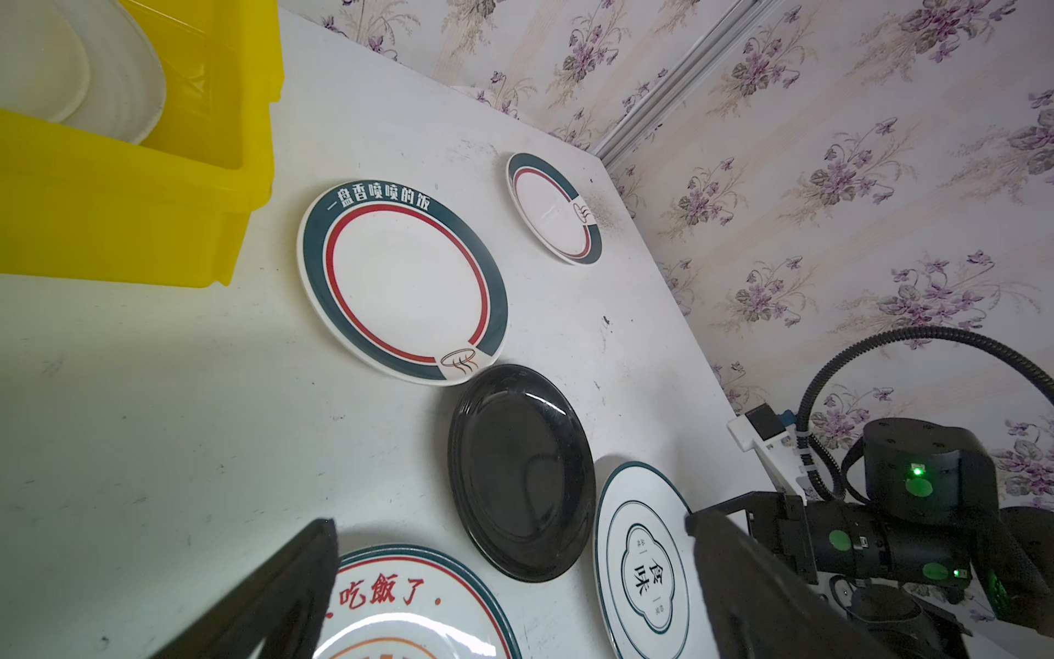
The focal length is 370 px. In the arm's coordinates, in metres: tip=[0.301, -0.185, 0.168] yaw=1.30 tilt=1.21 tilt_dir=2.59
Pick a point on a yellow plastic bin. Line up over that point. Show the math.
Yellow plastic bin: pixel (115, 211)
Going straight down, the gripper lands at: (337, 587)
Error right in the image ≈ -0.140 m
Error up in the image ≈ 0.113 m
Image right, in the arm's axes = (cos(yaw), sin(yaw)) = (cos(1.30), sin(1.30)) = (0.267, 0.964)
Image up, in the arm's axes = (-sin(yaw), cos(yaw)) = (-0.964, 0.267)
Move = error right · image right + error up · image up = -0.140 · (0.267, 0.964) + 0.113 · (-0.964, 0.267) = (-0.146, -0.105) m
New position = tip + move = (0.301, -0.185) + (-0.146, -0.105) = (0.155, -0.290) m
Distance to move = √((-0.146)² + (-0.105)²) = 0.180 m
Lined up to begin with (within 0.02 m)? 0.180 ≥ 0.02, so no
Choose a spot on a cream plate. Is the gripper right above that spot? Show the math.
Cream plate: pixel (411, 607)
Going straight down, the gripper lands at: (337, 587)
Error right in the image ≈ 0.040 m
Error up in the image ≈ -0.007 m
Image right, in the arm's axes = (cos(yaw), sin(yaw)) = (cos(1.30), sin(1.30)) = (0.267, 0.964)
Image up, in the arm's axes = (-sin(yaw), cos(yaw)) = (-0.964, 0.267)
Move = error right · image right + error up · image up = 0.040 · (0.267, 0.964) + (-0.007) · (-0.964, 0.267) = (0.017, 0.037) m
New position = tip + move = (0.301, -0.185) + (0.017, 0.037) = (0.318, -0.148) m
Distance to move = √(0.017² + 0.037²) = 0.041 m
Lined up (within 0.02 m)? 0.041 ≥ 0.02, so no
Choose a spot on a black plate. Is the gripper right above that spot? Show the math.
Black plate: pixel (517, 454)
Going straight down, the gripper lands at: (337, 587)
Error right in the image ≈ 0.115 m
Error up in the image ≈ 0.089 m
Image right, in the arm's axes = (cos(yaw), sin(yaw)) = (cos(1.30), sin(1.30)) = (0.267, 0.964)
Image up, in the arm's axes = (-sin(yaw), cos(yaw)) = (-0.964, 0.267)
Move = error right · image right + error up · image up = 0.115 · (0.267, 0.964) + 0.089 · (-0.964, 0.267) = (-0.055, 0.135) m
New position = tip + move = (0.301, -0.185) + (-0.055, 0.135) = (0.246, -0.050) m
Distance to move = √((-0.055)² + 0.135²) = 0.146 m
Lined up (within 0.02 m)? 0.146 ≥ 0.02, so no
